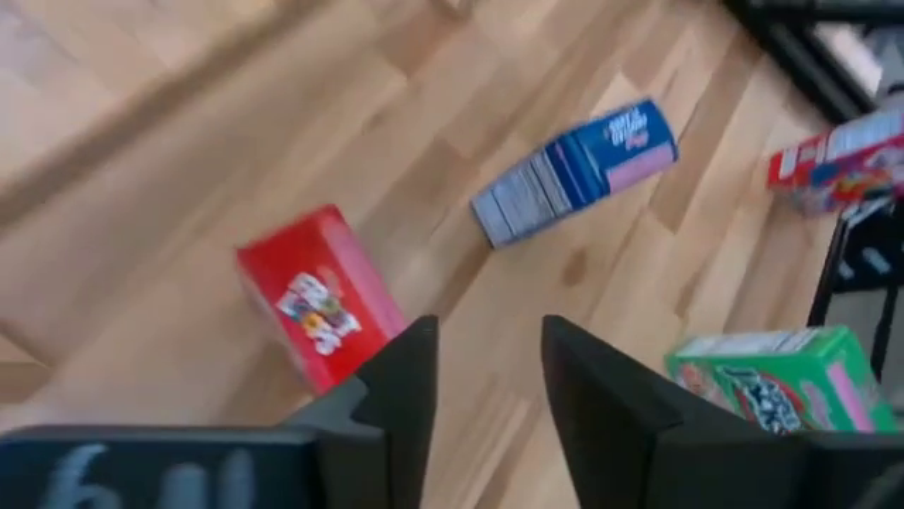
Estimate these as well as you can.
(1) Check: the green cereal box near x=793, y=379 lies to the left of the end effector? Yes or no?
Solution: no
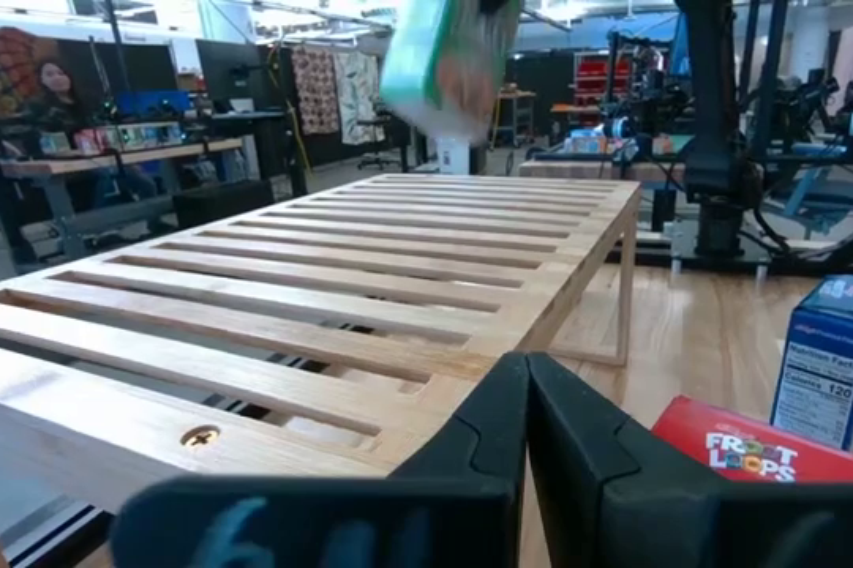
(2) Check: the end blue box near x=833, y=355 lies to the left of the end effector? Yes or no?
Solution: no
